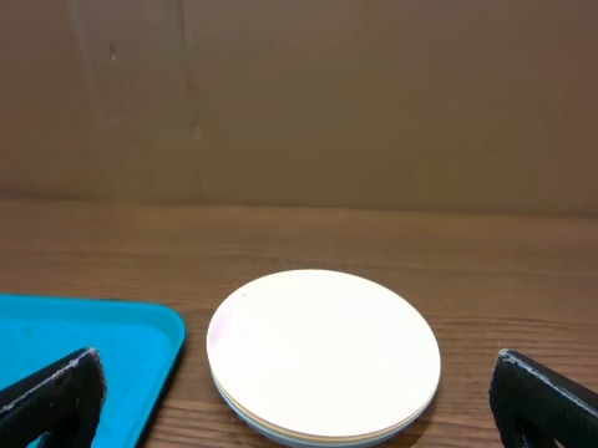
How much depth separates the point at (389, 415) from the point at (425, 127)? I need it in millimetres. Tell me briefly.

About 284 millimeters.

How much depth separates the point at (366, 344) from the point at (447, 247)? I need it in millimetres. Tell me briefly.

About 182 millimeters.

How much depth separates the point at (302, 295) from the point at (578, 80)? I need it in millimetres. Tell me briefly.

About 116 millimeters.

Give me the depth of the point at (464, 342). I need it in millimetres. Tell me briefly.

363 millimeters from the camera.

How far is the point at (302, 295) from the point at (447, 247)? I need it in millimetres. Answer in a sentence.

The distance is about 232 millimeters.

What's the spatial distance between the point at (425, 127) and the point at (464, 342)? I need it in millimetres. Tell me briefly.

About 304 millimeters, straight-line.

